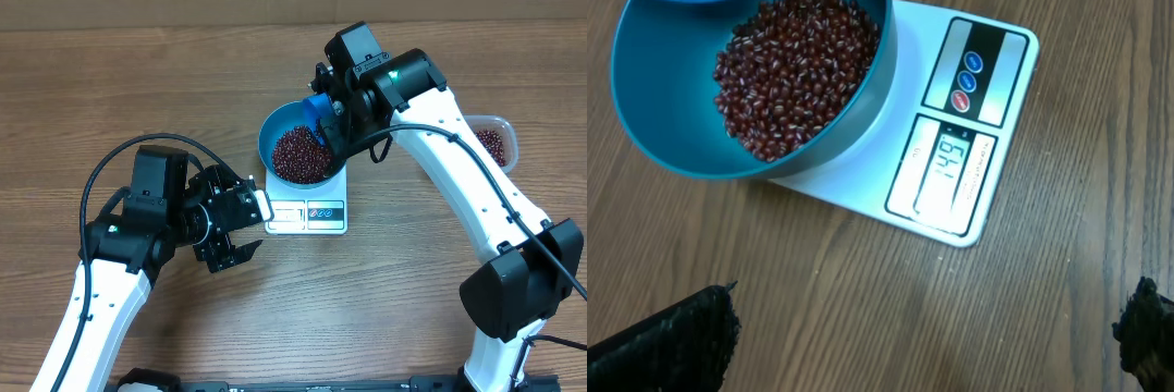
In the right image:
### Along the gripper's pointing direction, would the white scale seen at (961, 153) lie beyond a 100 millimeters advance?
yes

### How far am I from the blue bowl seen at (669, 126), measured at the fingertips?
222 millimeters

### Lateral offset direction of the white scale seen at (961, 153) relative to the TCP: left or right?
right

